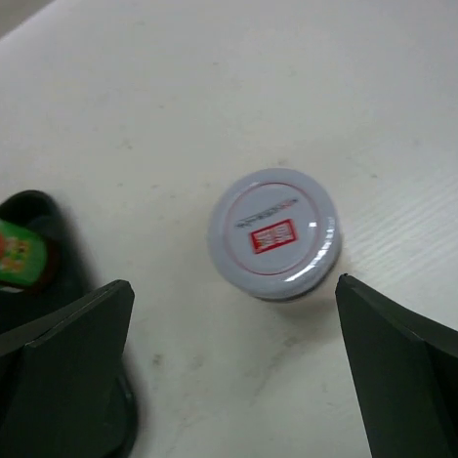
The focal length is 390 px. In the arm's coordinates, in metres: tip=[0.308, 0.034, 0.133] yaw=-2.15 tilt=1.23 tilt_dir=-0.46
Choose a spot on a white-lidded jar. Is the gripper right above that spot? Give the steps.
White-lidded jar: at (273, 236)
Where the gripper would land: (252, 298)
Error right in the picture ≈ 0.011 m
Error up in the picture ≈ 0.027 m
Picture right, in the arm's axes = (cos(yaw), sin(yaw)) = (cos(-2.15), sin(-2.15)) = (-0.547, -0.837)
Picture up, in the arm's axes = (-sin(yaw), cos(yaw)) = (0.837, -0.547)
Move = error right * picture right + error up * picture up = 0.011 * (-0.547, -0.837) + 0.027 * (0.837, -0.547) = (0.017, -0.024) m
Goal = tip + move = (0.308, 0.034) + (0.017, -0.024) = (0.325, 0.010) m
Length of the move = sqrt(0.017^2 + (-0.024)^2) = 0.029 m
Lined up (within 0.02 m)? 0.029 >= 0.02, so no
